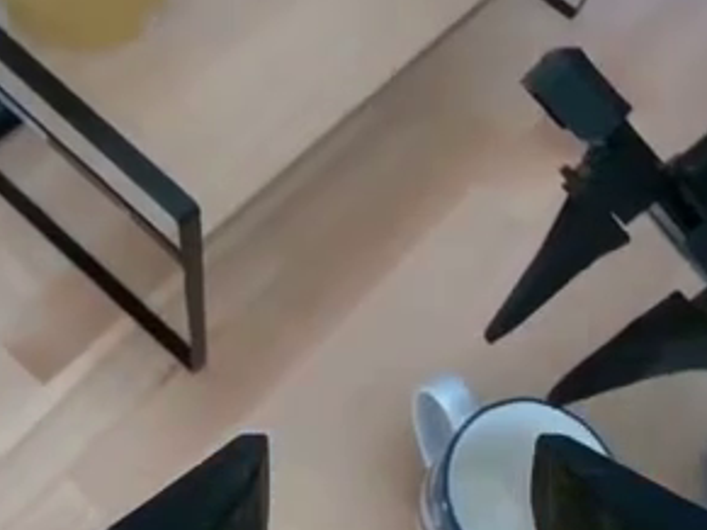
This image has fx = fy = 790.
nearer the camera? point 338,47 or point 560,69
point 560,69
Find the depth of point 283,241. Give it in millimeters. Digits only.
503
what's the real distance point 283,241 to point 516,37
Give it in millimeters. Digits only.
253
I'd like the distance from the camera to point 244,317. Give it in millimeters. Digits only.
477
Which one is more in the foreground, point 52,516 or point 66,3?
point 66,3
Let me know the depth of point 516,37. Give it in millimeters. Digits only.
611
